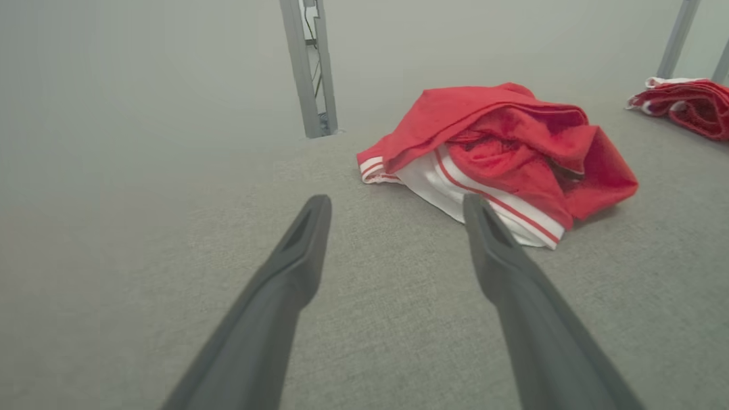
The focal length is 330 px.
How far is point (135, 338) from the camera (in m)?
0.187
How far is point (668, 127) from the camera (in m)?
0.403
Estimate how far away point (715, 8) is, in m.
0.834
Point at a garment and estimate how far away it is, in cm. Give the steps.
Location: (504, 147)
Endpoints: (402, 120), (620, 201)
Size in the image = √((620 - 402)² + (201 - 120)²) = 233 px
Actual size ≈ 17.9 cm
Distance from the camera = focal length · actual size / size in the image = 330 · 17.9 / 233 = 25.4 cm
